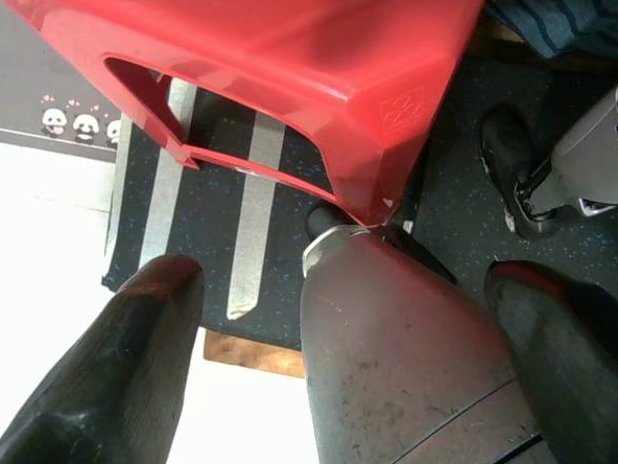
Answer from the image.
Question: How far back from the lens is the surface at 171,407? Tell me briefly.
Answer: 7.7 cm from the camera.

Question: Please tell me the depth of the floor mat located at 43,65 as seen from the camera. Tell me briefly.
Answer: Somewhere near 69.3 cm.

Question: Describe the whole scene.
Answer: A red plastic object with a cut-out opening stands over a dark speckled surface with pale stripes. Dark gripper fingers and a grey robot part reach in from the bottom, with a bright white floor to the left. Another grey mechanical part and some dark fabric are at the right, and small cartoon pandas decorate a grey surface at the upper left.

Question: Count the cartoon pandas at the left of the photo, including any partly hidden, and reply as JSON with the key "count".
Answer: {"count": 3}

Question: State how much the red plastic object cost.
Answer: Can't tell from the photo.

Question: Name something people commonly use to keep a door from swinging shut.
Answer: A doorstop

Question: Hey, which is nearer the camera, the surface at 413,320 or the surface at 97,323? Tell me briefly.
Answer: Closer: the surface at 97,323

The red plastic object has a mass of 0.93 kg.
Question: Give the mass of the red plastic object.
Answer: 0.93 kg

